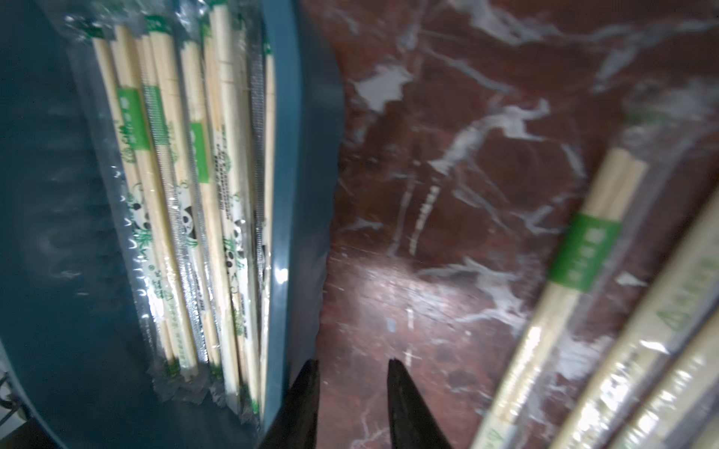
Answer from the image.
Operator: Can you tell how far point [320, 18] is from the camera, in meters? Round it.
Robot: Roughly 0.10 m.
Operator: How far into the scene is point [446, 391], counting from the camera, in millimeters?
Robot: 136 mm from the camera.
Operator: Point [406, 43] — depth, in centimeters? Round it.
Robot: Maybe 10 cm.
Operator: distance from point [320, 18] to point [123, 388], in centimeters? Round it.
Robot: About 23 cm.
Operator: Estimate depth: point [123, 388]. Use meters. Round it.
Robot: That's 0.16 m.
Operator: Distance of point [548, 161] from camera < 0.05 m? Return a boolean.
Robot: false
